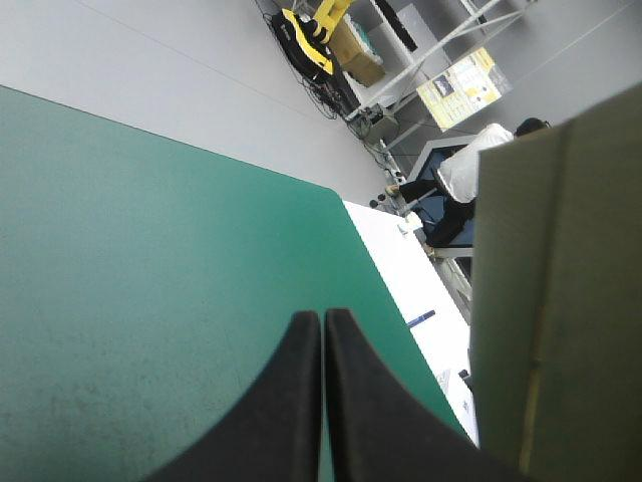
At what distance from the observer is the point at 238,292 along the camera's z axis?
599 millimetres

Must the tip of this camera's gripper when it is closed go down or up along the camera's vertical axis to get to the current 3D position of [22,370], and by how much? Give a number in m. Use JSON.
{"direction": "down", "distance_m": 0.078}

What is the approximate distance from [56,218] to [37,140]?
90 mm

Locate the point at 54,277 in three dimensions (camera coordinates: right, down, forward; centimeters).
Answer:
(-21.9, 5.1, 41.9)

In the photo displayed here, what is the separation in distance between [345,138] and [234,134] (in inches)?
73.10

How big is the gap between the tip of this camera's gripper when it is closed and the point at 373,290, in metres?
0.808

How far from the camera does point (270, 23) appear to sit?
4540mm

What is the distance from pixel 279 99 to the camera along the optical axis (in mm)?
3656

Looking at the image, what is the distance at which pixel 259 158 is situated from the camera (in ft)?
9.381

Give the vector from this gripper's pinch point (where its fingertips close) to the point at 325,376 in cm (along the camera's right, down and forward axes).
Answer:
(0.0, 0.3, -1.3)

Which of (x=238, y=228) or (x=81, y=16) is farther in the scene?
(x=81, y=16)

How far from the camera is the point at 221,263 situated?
0.604 m

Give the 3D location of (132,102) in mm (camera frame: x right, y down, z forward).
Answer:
(-802, -495, 2176)

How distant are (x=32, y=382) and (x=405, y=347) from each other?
25.35 inches

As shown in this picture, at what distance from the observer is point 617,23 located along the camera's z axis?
4197 mm

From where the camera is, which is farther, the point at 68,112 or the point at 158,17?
the point at 158,17

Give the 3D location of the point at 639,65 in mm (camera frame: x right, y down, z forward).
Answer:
(2643, -1236, 4106)

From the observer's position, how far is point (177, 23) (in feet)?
9.763

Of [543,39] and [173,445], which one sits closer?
[173,445]

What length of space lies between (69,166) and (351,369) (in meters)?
0.491

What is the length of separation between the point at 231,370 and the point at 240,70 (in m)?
3.093

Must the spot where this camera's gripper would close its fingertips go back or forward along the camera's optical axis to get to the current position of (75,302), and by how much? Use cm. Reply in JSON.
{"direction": "forward", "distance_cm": 30.1}

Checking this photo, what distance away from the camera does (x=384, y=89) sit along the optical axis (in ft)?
16.107

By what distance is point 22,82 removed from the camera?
1727 millimetres

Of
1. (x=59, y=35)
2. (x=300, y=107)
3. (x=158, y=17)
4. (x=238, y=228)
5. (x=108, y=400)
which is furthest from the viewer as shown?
(x=300, y=107)

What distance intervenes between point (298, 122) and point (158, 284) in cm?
330.2

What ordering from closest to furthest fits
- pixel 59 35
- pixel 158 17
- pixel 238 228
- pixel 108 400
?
pixel 108 400, pixel 238 228, pixel 59 35, pixel 158 17
